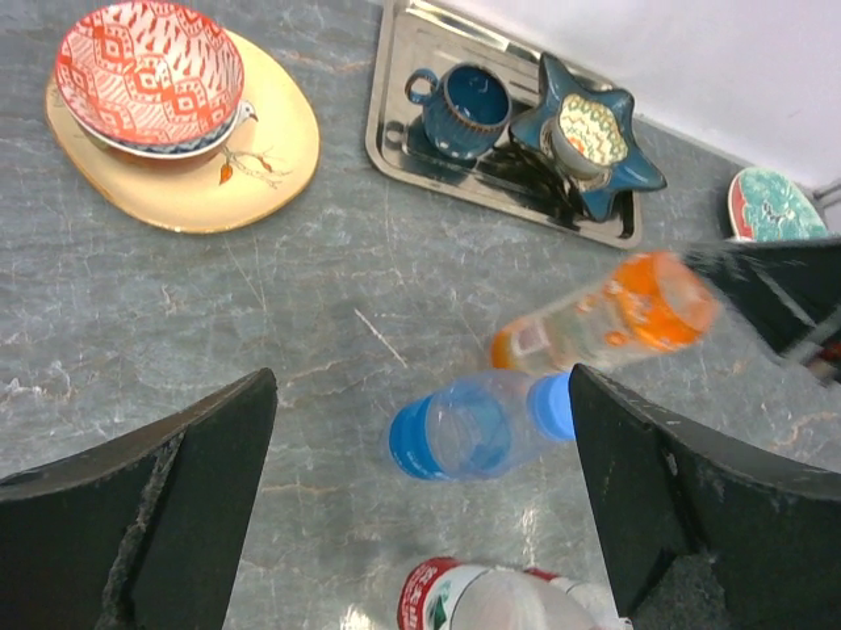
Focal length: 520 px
### Tell me the sideways distance I'd have to cover to line up with the dark blue cup located at <465, 117>.
A. 0.038 metres right B. 0.038 metres left
A. 0.038 metres right

### Which direction, left or right, aligns the end effector with the blue cap located at <549, 406>?
A. left B. right
B. right

### how far is the orange bottle located at <652, 307> away from the gripper tips
A. 0.202 metres B. 0.118 metres
A. 0.202 metres

### What's the camera's distance to the blue cap located at <549, 406>?
A. 0.237 metres B. 0.452 metres C. 0.125 metres D. 0.861 metres
A. 0.237 metres

